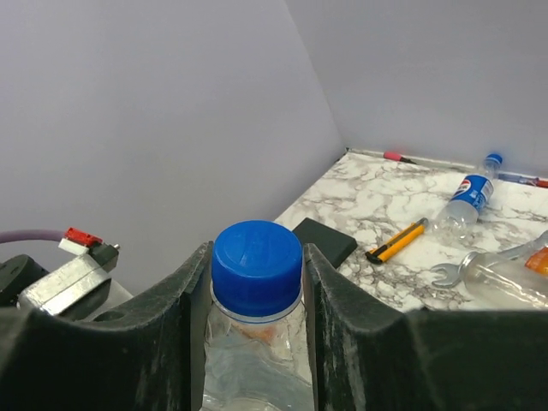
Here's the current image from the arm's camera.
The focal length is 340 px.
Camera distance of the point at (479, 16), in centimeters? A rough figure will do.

55 centimeters

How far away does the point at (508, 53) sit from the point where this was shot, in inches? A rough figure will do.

22 inches

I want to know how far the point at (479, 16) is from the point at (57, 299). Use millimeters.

695 millimeters

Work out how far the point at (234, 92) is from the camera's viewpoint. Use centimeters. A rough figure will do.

81 centimeters

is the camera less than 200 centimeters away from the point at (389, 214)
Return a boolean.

true

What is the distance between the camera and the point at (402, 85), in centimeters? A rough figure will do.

75 centimeters

